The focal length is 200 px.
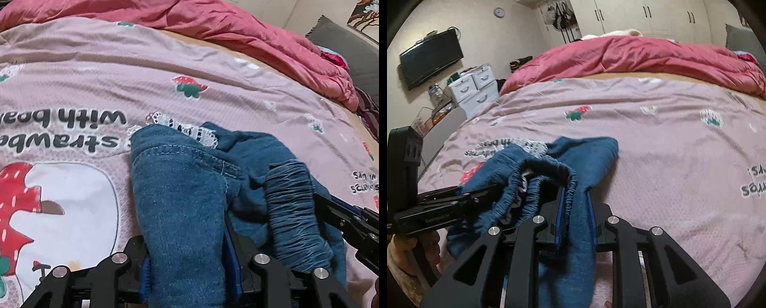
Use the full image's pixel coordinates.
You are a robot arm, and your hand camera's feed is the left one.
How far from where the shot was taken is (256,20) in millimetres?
743

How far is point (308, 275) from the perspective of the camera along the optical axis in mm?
61

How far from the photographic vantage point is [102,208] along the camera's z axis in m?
0.14

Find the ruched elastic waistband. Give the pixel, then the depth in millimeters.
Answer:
(291, 208), 114 millimeters

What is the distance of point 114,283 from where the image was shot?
0.06 metres

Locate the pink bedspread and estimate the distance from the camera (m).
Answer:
[59,78], 0.209 m

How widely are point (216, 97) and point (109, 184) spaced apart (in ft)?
0.68

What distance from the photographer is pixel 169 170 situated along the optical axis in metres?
0.10

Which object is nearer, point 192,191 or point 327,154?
point 192,191

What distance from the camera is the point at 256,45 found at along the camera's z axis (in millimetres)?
624

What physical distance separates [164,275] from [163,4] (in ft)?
2.34

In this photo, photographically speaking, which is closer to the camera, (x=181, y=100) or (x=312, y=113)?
(x=181, y=100)

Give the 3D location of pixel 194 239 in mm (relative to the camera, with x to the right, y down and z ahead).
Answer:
(3, 38, 84)

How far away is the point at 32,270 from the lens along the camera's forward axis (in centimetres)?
8.3

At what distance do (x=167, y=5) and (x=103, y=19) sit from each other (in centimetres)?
21.5

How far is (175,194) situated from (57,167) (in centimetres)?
11.8

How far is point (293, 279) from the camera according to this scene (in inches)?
2.48

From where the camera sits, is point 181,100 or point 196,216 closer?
point 196,216

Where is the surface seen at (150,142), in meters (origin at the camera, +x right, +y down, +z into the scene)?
(-0.024, -0.007, 0.121)
